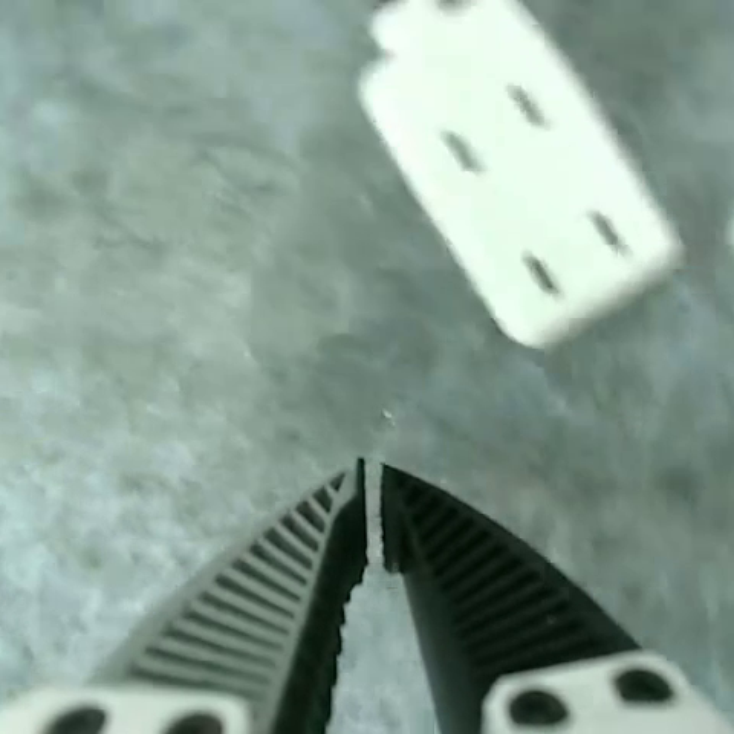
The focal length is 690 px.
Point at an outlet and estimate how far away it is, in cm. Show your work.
Position in the image: (516, 170)
Opposite edges: (423, 207), (585, 103)
Span in pixels = sqrt((585 - 423)**2 + (207 - 103)**2) = 193 px
Physical span ~ 2.9 cm
Distance = focal length * physical span / span in pixels = 690 * 2.9 / 193 = 10.4 cm
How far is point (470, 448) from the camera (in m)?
0.130
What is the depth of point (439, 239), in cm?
12.5
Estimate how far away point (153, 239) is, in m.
0.130
